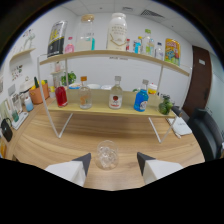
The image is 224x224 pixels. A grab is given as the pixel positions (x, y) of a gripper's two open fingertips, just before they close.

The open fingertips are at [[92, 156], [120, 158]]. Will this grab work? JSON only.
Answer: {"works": true}

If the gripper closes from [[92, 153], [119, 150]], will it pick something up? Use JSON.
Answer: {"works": true}

